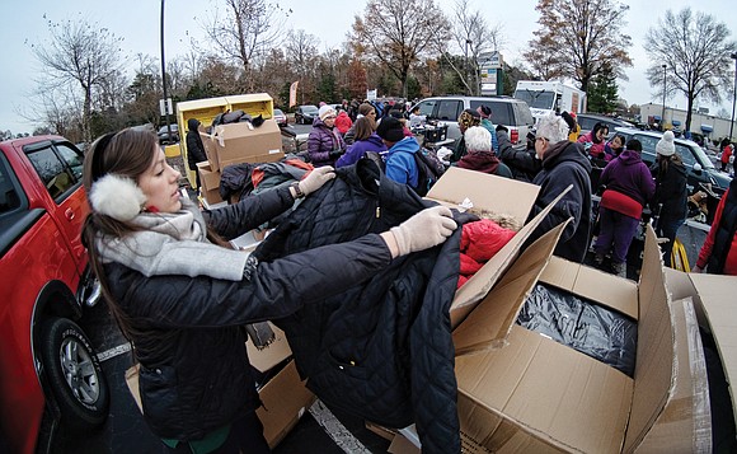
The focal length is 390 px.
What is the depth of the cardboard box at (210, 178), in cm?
500.8
